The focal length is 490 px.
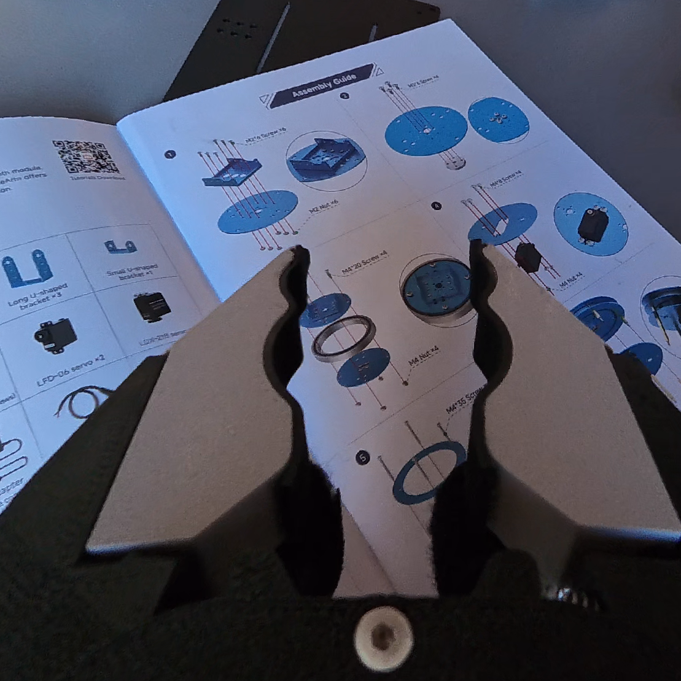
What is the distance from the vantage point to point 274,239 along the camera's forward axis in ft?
0.722

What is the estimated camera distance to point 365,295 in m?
0.212

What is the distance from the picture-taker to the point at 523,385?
0.084 metres

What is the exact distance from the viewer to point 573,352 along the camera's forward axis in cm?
8.9

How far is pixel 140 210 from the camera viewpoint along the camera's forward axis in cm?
21.8

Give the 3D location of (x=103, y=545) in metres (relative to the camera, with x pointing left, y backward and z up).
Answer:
(0.029, -0.068, -0.025)

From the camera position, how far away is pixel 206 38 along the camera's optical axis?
10.82 inches

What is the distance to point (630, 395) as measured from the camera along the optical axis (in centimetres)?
8.0

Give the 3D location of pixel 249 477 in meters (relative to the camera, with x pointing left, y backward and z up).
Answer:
(0.012, -0.074, -0.019)

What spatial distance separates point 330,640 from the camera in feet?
0.174

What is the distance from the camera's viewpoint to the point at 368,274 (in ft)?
0.710

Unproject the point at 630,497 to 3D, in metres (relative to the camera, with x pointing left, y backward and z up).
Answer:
(-0.040, -0.066, -0.021)
